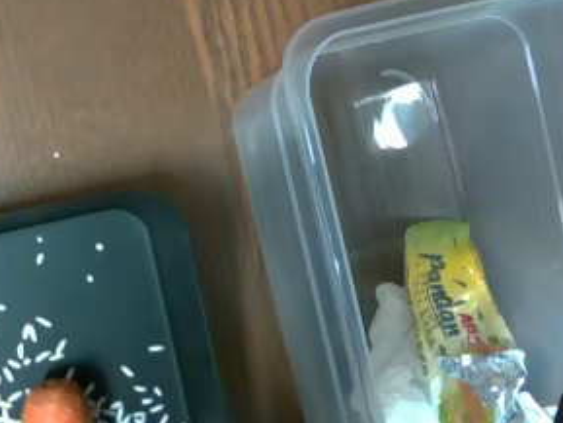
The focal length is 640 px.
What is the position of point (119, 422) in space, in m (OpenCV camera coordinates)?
(-0.073, 0.094, 0.282)

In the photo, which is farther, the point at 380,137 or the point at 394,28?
the point at 380,137

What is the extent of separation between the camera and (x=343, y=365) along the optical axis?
0.229m

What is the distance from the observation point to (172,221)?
10.99 inches

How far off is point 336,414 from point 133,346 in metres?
0.098

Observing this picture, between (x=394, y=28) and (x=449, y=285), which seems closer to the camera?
(x=394, y=28)

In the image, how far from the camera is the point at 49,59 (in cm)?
26.9

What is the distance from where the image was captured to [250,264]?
30.5 cm

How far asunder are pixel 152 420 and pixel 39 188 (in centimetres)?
11.6

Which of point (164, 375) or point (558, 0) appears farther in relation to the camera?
point (164, 375)

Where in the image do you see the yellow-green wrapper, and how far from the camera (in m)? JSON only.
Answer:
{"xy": [466, 355], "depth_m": 0.297}

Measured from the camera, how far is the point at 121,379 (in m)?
0.282

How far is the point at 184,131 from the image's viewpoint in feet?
0.956

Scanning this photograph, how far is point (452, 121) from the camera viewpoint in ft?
1.090

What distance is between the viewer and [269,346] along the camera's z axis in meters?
0.310

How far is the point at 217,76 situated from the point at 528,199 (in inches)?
6.21

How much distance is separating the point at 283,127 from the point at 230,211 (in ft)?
0.329

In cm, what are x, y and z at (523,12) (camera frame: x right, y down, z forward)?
(9.9, -8.2, 26.2)
